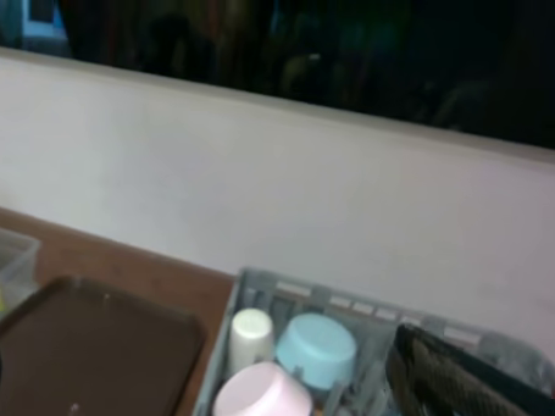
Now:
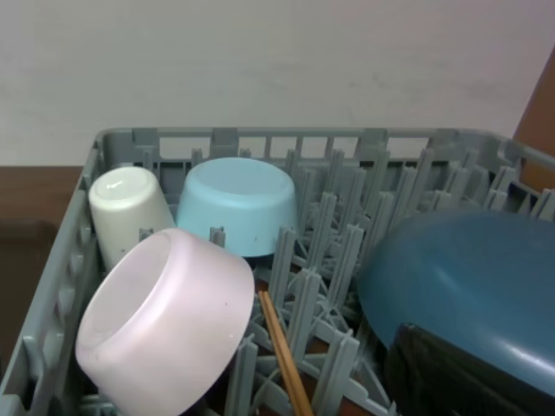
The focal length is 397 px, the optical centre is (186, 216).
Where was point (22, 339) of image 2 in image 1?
[200, 401]
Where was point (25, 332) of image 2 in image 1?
[201, 398]
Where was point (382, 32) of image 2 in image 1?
[463, 243]
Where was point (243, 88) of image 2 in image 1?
[346, 253]
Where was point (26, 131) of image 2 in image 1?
[189, 240]
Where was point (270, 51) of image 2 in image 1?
[372, 235]
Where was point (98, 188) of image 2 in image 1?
[238, 319]
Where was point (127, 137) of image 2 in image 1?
[257, 275]
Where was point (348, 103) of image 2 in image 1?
[427, 284]
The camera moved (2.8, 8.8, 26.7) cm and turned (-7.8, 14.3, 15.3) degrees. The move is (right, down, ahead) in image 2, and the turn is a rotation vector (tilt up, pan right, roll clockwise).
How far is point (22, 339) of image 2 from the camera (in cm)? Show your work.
Match in image 1: (200, 401)
Lens distortion: small
With the camera's turn undone = (200, 401) rotated by (7.8, -14.3, -15.3) degrees = (142, 344)
Disparity in x = 142 - 22 = 120 px
Pixels from centre = 142 - 186 = -44 px
Depth = (focal length * move right - pixels from centre * move ahead) / disparity = (397 * 2.8 - (-44) * 26.7) / 120 = (1111.6 - (-1174.8)) / 120 = 2286.4 / 120 = 19.1 cm
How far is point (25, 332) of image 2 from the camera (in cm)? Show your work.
Match in image 1: (201, 398)
Lens distortion: small
With the camera's turn undone = (201, 398) rotated by (7.8, -14.3, -15.3) degrees = (143, 341)
Disparity in x = 143 - 25 = 118 px
Pixels from centre = 143 - 186 = -43 px
Depth = (focal length * move right - pixels from centre * move ahead) / disparity = (397 * 2.8 - (-43) * 26.7) / 118 = (1111.6 - (-1148.1)) / 118 = 2259.7 / 118 = 19.1 cm
